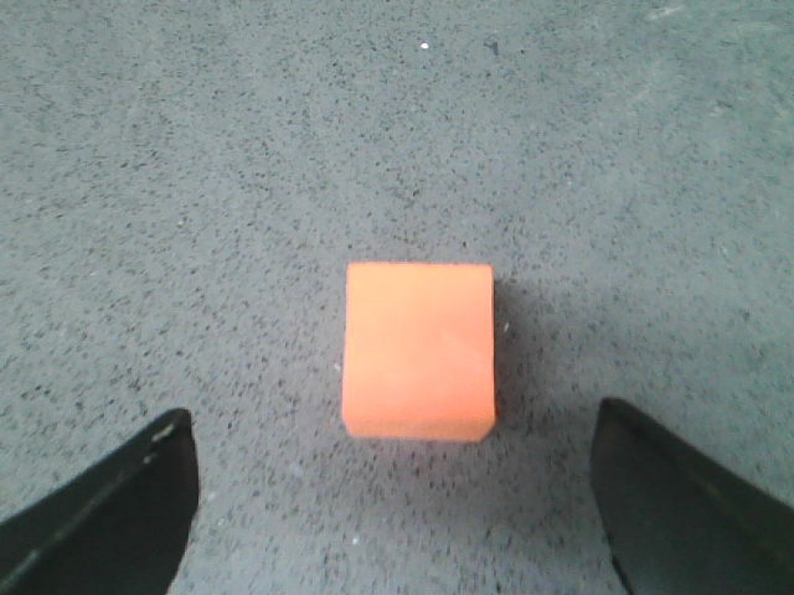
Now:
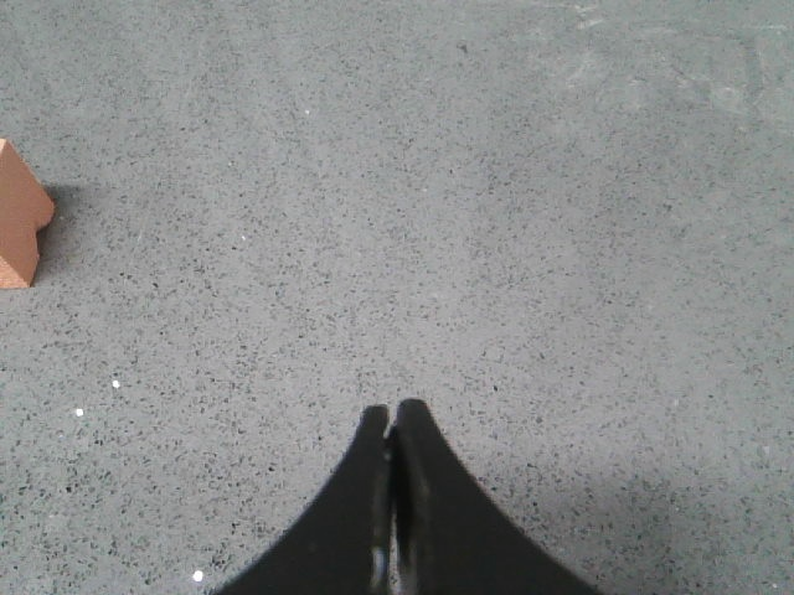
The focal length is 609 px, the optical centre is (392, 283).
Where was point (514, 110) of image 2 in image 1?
[553, 151]
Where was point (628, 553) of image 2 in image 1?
out of view
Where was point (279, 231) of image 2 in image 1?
[239, 329]
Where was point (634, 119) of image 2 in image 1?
[713, 171]
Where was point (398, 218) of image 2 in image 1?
hidden
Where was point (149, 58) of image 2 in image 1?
[83, 53]
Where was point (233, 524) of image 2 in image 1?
out of view
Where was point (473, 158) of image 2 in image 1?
[494, 224]
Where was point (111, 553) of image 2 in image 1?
out of view
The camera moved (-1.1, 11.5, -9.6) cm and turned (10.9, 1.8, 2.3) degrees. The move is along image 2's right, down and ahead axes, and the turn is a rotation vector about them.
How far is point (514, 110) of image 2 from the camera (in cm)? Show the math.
In image 1: (553, 151)
Lens distortion: small
With the camera's turn undone = (553, 151) rotated by (-10.9, -1.8, -2.3) degrees = (526, 264)
Parallax in y = 264 − 110 = 154 px
Pixels from centre = 264 − 283 = -19 px
Depth = (focal length × move down − pixels from centre × move ahead) / parallax = (609 × 11.5 − (-19) × (-9.6)) / 154 = (7003.5 − 182.4) / 154 = 6821.1 / 154 = 44.3 cm
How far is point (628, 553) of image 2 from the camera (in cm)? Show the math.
In image 1: out of view, so can't triangulate
Estimated depth ≈ 28.5 cm
